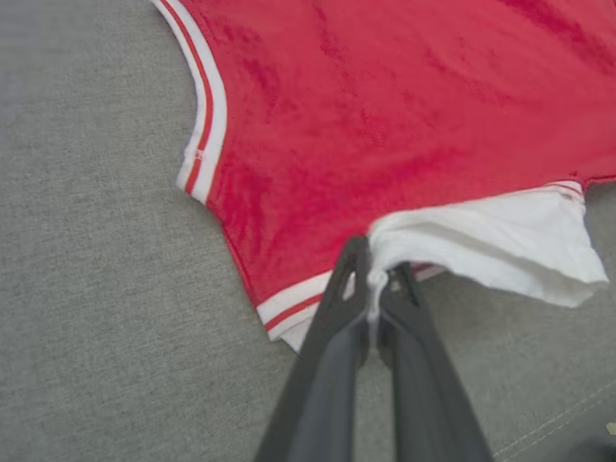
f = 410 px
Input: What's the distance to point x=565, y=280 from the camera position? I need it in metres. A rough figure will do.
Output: 0.13 m
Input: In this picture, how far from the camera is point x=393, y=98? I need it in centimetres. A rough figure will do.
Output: 25 cm
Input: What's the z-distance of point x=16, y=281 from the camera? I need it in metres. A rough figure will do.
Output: 0.18 m
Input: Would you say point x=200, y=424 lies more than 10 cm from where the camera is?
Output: yes
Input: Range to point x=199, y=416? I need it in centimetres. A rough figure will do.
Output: 17 cm
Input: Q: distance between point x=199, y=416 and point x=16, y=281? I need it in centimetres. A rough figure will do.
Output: 10 cm
